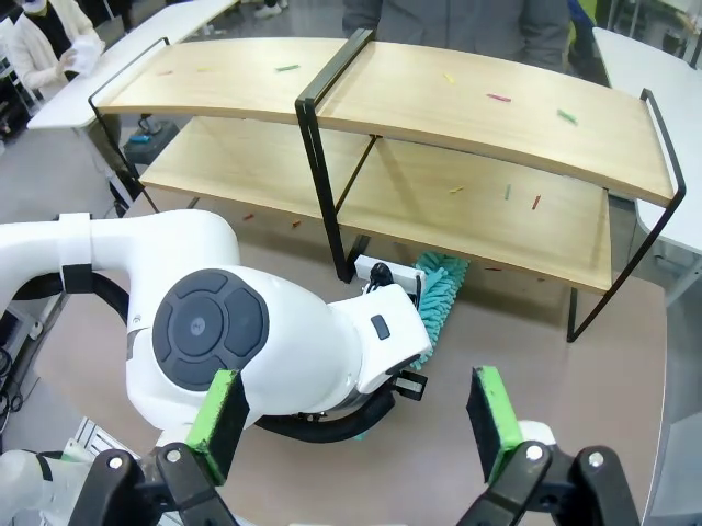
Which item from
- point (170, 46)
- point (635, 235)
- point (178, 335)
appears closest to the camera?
point (178, 335)

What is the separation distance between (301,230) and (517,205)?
0.404 meters

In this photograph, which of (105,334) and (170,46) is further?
(105,334)

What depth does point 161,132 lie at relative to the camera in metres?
1.808

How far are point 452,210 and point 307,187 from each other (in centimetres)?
22.2

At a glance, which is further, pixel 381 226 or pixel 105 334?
pixel 105 334

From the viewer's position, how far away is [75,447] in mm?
674

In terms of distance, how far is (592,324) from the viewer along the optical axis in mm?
580

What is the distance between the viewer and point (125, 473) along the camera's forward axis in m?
0.085

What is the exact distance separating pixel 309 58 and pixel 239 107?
129 mm

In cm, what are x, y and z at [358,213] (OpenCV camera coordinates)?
(0.9, -7.9, 55.6)

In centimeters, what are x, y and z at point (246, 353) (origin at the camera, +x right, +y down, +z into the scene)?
(-5.2, 4.2, 18.8)

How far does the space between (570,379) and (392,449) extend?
299 mm

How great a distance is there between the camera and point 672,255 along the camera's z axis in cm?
136.0

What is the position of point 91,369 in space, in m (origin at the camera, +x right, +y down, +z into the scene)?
(-0.508, 0.196, 0.639)

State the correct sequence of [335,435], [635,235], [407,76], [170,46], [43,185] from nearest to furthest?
[335,435] < [407,76] < [170,46] < [635,235] < [43,185]

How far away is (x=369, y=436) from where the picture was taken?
54.1 cm

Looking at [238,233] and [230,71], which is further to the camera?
[238,233]

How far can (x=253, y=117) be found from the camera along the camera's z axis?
0.434 m

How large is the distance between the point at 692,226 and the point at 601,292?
498 mm

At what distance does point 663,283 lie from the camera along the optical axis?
130.2 cm

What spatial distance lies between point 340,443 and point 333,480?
2.24 inches

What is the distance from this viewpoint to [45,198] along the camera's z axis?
7.454ft
